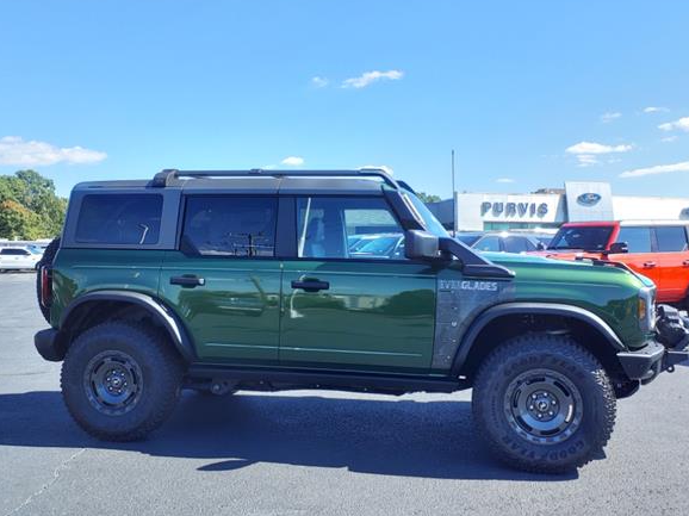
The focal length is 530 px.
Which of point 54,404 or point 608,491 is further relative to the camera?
point 54,404

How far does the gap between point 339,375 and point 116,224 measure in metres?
2.30

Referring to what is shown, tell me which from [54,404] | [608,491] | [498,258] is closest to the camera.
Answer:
[608,491]

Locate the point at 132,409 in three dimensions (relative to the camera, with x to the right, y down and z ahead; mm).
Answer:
(-1730, 1238, 4351)

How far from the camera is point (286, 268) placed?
4.15 metres

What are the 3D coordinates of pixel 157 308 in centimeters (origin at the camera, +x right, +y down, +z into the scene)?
(-149, 40, 424)

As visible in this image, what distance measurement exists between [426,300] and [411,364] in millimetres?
495

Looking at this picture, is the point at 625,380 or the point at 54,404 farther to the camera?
the point at 54,404

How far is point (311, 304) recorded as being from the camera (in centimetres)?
408

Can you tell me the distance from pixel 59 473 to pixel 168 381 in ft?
3.17

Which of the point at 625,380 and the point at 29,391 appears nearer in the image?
the point at 625,380

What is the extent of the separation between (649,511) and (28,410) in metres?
5.33

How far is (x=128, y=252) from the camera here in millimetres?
4433

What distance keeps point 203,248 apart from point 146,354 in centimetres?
97

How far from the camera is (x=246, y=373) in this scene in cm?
425

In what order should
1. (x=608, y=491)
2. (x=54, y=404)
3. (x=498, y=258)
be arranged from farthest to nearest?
(x=54, y=404) → (x=498, y=258) → (x=608, y=491)

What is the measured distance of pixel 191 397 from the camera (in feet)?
18.8

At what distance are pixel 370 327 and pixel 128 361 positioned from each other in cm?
205

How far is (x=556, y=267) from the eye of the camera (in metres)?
3.99

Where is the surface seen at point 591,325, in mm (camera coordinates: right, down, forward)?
(1746, 479, 3801)

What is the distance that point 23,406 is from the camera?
5339 millimetres

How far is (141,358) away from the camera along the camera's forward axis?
4.31 metres

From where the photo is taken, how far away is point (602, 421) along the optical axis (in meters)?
3.74
